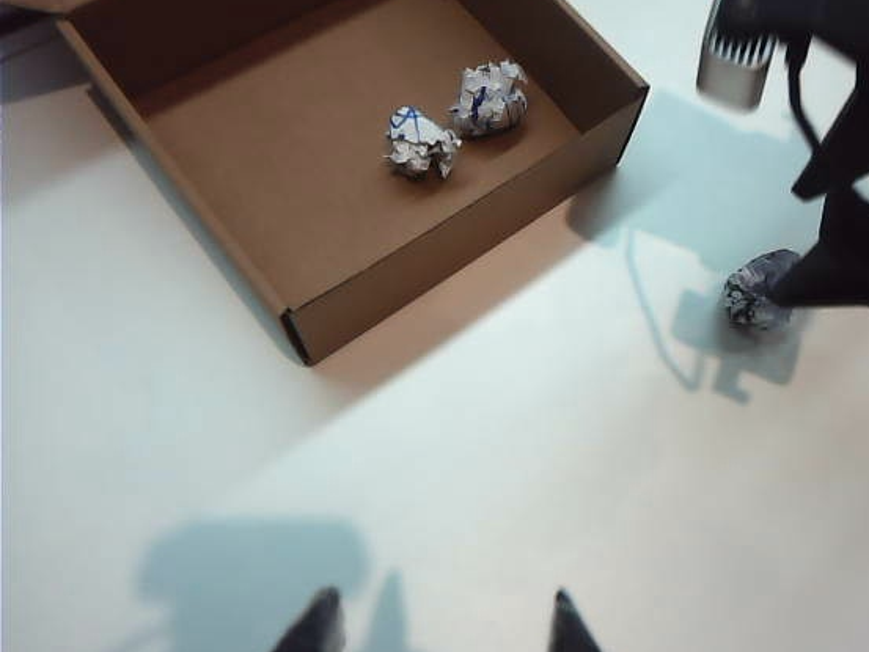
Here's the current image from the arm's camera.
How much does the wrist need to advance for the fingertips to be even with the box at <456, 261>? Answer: Something like 26.2 cm.
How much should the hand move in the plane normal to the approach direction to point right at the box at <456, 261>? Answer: Shift 2.3 cm left and 6.1 cm down.
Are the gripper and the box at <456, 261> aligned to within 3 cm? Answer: no
